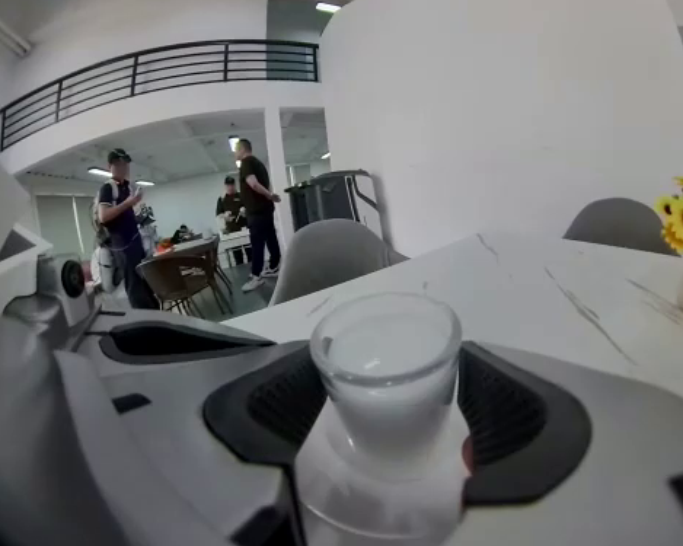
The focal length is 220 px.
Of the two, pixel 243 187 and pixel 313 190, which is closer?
pixel 313 190

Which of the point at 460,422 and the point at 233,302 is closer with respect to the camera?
the point at 460,422

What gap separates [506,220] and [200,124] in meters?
4.868

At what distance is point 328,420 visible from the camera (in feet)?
0.449

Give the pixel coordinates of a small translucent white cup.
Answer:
(383, 380)

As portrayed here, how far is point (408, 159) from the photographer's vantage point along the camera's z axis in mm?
1818

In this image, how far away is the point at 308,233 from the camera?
2.157 feet

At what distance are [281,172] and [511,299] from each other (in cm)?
379.0

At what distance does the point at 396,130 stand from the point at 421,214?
89.4 centimetres

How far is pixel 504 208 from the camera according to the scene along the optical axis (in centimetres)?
113.4

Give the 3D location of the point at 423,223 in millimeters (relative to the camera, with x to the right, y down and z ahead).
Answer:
(757, -457, 1922)

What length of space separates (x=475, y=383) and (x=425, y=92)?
2.075m

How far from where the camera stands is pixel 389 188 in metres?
2.233

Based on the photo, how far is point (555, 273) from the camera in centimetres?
21.7

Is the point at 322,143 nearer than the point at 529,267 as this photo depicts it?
No

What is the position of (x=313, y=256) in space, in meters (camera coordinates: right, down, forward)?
(-0.080, -0.045, 0.642)

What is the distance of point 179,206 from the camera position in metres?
5.721

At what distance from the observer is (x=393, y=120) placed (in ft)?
5.961
